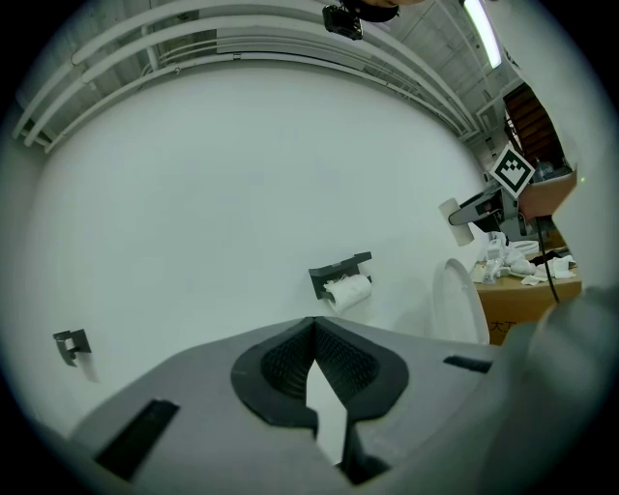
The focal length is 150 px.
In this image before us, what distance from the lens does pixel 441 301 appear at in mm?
562

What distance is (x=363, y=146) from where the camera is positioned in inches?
24.07

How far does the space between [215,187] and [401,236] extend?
73.6 centimetres

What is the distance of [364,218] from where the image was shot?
0.528 metres

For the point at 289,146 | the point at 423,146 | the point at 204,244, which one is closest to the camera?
the point at 204,244

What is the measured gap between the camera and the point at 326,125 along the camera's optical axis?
583 millimetres

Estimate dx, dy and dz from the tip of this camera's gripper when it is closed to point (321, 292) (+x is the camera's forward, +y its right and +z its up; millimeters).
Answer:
(317, 32, -78)

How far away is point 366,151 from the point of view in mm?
609

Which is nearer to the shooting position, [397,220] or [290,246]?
[290,246]

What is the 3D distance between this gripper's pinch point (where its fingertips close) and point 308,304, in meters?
0.331

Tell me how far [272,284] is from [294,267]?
82 millimetres

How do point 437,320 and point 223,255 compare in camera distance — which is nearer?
point 223,255

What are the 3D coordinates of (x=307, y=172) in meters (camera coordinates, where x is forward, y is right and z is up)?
(0.501, -0.005, 0.280)

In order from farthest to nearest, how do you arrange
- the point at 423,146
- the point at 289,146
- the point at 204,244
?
1. the point at 423,146
2. the point at 289,146
3. the point at 204,244

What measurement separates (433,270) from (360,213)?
484 mm

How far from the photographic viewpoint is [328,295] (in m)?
0.395

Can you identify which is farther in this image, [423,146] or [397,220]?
[423,146]

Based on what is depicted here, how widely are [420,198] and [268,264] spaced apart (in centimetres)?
81.9

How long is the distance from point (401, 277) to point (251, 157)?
2.420 ft

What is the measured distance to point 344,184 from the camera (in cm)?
53.4

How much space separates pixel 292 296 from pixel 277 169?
0.428 metres

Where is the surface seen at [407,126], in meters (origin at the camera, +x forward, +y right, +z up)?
(0.832, 0.796, 0.987)

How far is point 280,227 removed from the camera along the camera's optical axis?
1.450 feet

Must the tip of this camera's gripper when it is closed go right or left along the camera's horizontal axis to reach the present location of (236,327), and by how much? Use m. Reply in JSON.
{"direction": "left", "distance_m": 0.210}

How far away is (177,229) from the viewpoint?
358 millimetres

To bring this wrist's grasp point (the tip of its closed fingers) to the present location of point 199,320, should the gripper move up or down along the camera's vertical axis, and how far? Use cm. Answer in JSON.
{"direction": "down", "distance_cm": 15.0}

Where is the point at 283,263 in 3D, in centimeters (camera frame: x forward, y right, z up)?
(42.5, -7.2, -4.3)
